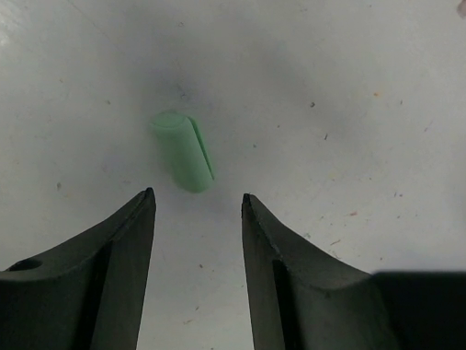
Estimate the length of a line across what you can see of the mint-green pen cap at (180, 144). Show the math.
Physical size ≈ 4.4 cm
Endpoints: (167, 110), (199, 192)
Size in the image = √((199 - 167)² + (192 - 110)²) = 88 px
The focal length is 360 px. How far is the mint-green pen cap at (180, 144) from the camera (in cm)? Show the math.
Depth = focal length · physical size / size in the image = 360 · 4.4 / 88 = 18.0 cm
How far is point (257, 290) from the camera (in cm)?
9.7
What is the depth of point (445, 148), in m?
0.259
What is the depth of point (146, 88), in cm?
17.0
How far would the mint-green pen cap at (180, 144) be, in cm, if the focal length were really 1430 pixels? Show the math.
Depth = focal length · physical size / size in the image = 1430 · 4.4 / 88 = 71.5 cm
